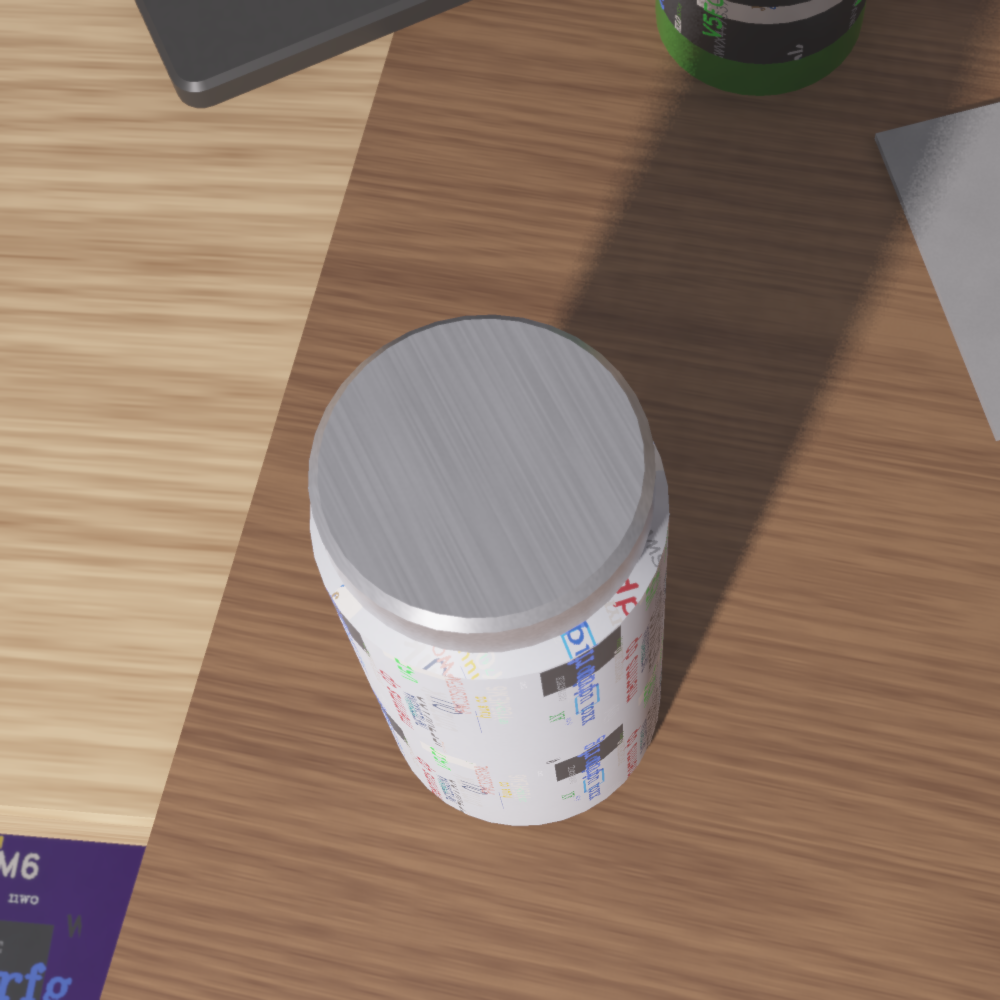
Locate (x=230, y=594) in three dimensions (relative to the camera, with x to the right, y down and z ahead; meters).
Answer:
(-0.070, 0.025, 0.465)

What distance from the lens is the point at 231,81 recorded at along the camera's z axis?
519 millimetres

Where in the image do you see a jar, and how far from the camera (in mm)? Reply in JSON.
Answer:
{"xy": [498, 560], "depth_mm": 308}

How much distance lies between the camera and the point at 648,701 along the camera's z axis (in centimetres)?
39.8

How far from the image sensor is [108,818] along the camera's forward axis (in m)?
0.446

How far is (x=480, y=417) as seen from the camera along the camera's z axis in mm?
319

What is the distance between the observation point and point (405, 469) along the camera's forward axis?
1.038 ft

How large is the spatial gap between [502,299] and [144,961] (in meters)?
0.199

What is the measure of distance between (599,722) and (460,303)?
16.4 centimetres

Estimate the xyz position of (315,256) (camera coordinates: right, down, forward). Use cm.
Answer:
(-5.2, -6.9, 50.5)

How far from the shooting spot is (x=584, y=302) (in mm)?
491

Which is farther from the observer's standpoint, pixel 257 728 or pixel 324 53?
pixel 324 53

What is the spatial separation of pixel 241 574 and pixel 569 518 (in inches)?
6.93

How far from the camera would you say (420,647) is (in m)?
0.321

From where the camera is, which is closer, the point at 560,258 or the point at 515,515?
the point at 515,515

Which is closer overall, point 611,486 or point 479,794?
point 611,486

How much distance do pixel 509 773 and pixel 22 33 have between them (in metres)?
0.296

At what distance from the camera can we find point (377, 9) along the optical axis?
52.2 cm
